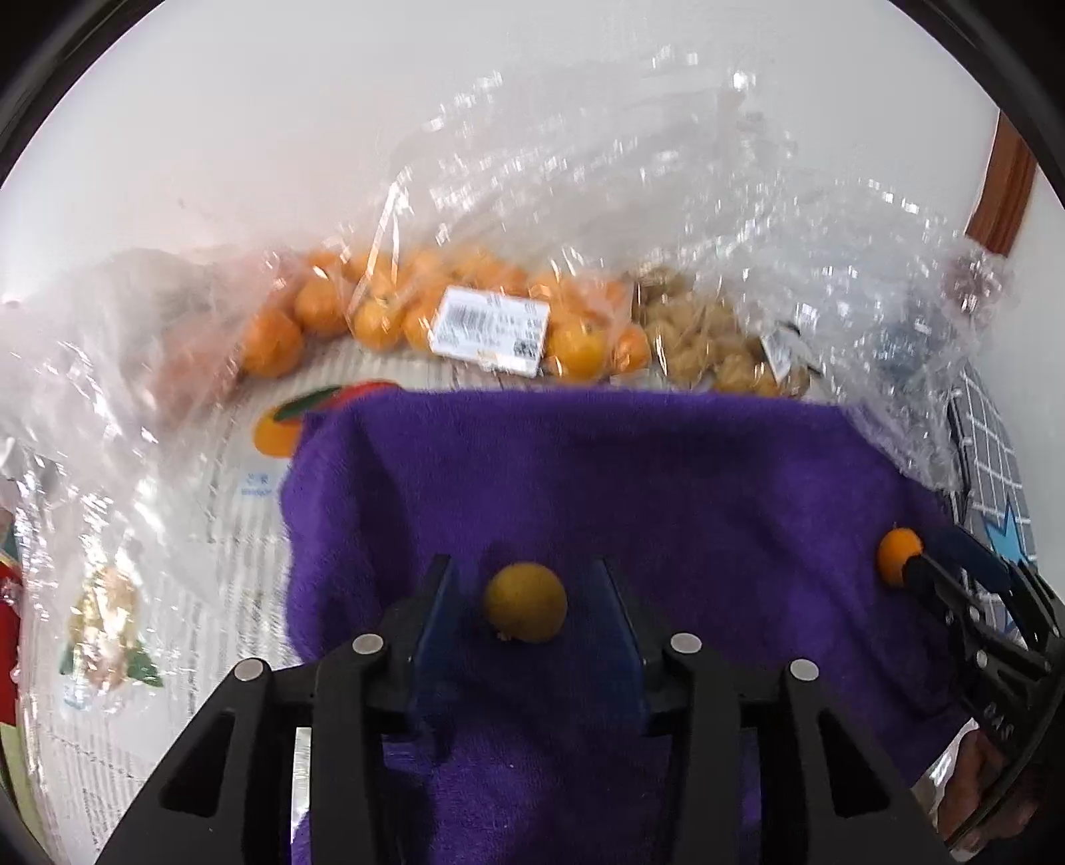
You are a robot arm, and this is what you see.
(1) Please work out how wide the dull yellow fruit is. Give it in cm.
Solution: 2.7 cm.
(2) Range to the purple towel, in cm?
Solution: 18.0 cm.
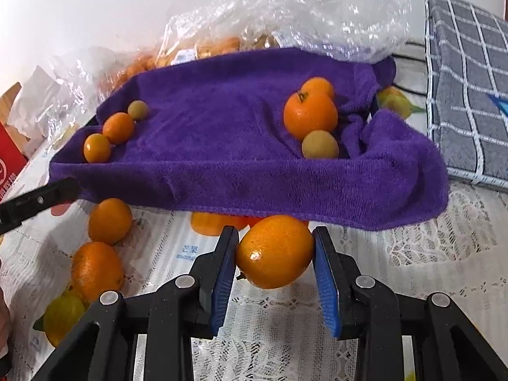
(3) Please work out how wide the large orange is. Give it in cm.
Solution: 3.6 cm.
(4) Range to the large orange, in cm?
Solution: 10.2 cm.
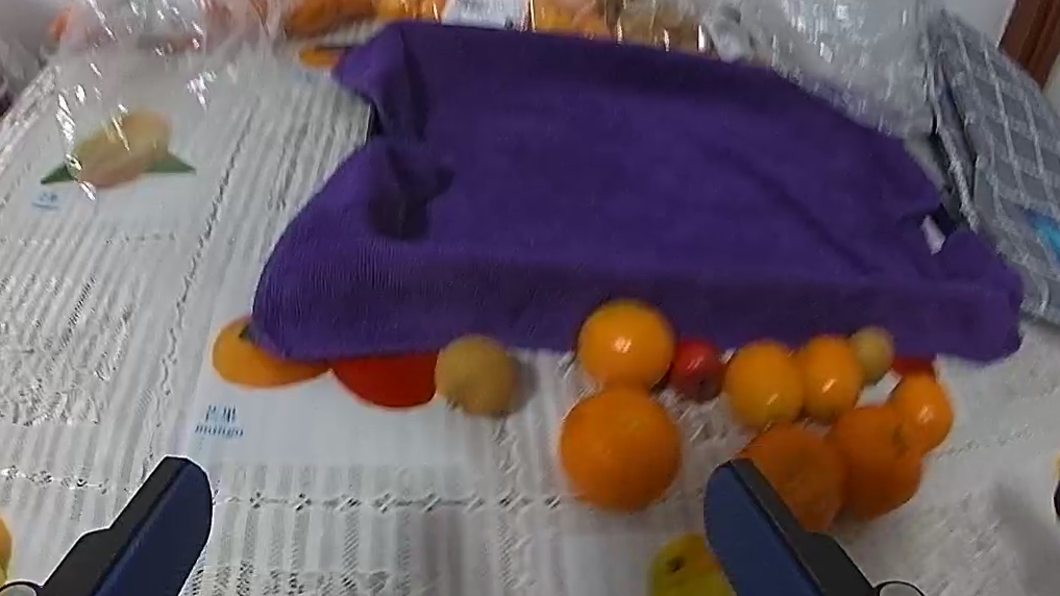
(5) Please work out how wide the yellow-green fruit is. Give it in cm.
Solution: 3.0 cm.
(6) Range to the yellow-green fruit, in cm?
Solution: 20.8 cm.
